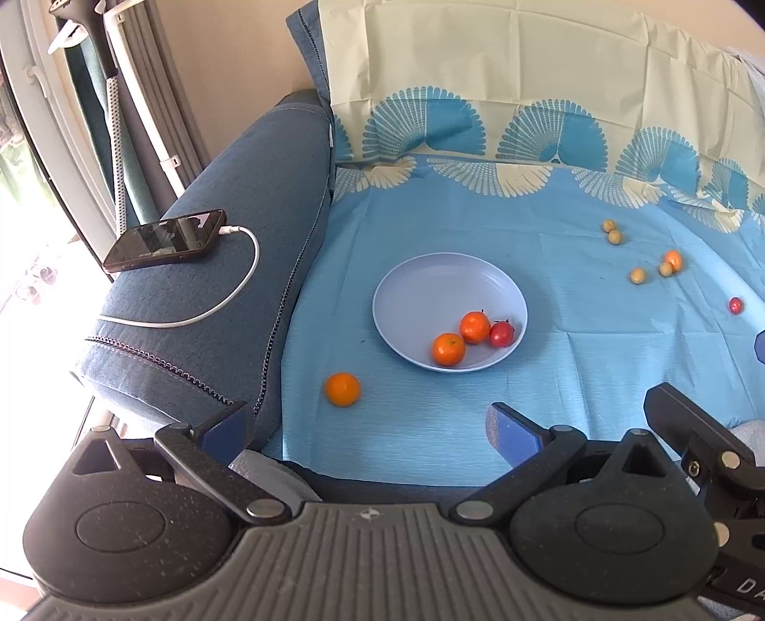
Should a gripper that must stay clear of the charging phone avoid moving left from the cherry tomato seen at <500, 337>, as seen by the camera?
Yes
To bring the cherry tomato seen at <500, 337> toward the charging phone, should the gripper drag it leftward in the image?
Yes
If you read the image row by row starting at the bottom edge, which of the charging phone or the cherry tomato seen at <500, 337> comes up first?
The cherry tomato
